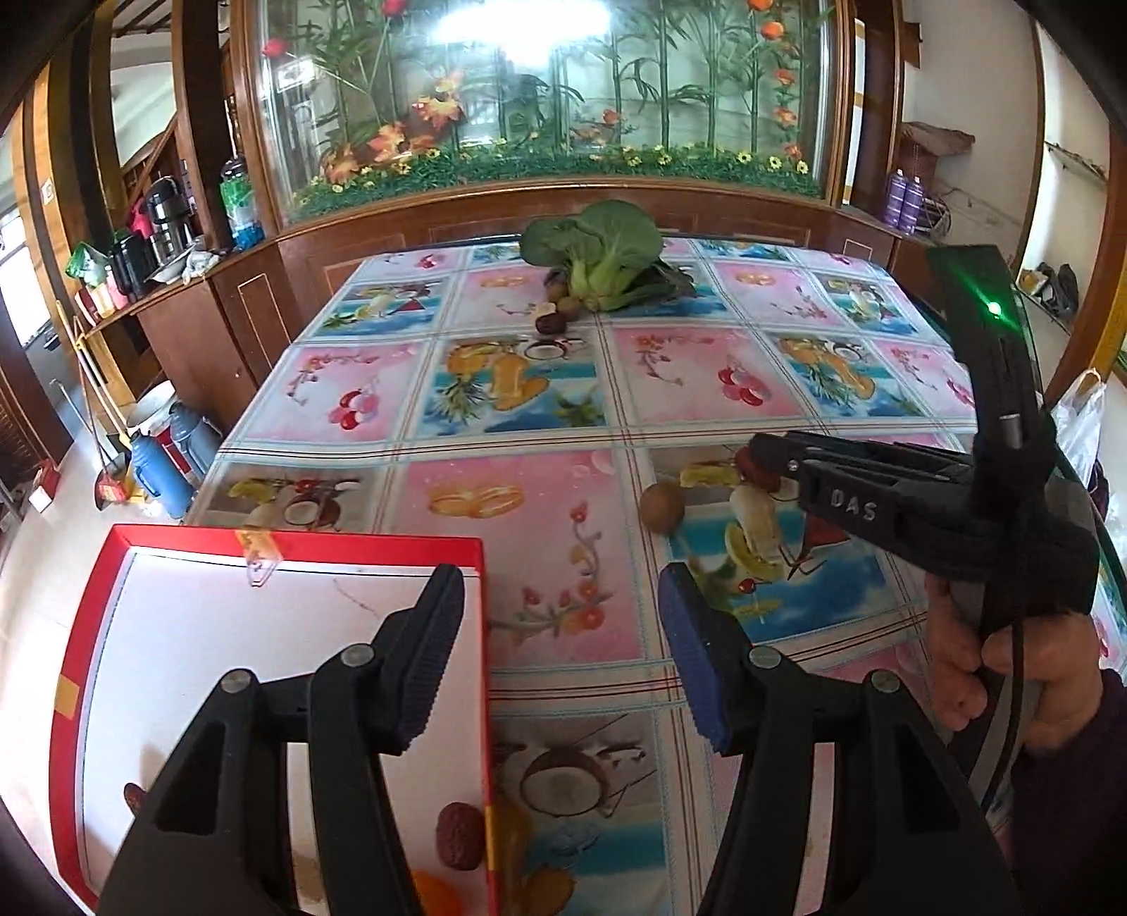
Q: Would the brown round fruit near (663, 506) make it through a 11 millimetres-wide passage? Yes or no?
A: no
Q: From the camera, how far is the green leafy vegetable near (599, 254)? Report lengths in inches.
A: From where the picture was taken, the green leafy vegetable near (599, 254) is about 13.2 inches away.
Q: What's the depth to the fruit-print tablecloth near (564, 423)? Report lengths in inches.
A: The fruit-print tablecloth near (564, 423) has a depth from the camera of 10.5 inches.
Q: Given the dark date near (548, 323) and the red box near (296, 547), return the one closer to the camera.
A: Between the dark date near (548, 323) and the red box near (296, 547), the lens is nearest to the red box.
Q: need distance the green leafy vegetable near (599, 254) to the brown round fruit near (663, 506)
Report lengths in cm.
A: The real-world distance between the green leafy vegetable near (599, 254) and the brown round fruit near (663, 506) is approximately 24.0 centimetres.
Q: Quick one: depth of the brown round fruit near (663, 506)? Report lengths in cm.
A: In camera coordinates, the brown round fruit near (663, 506) has a depth of 19.6 centimetres.
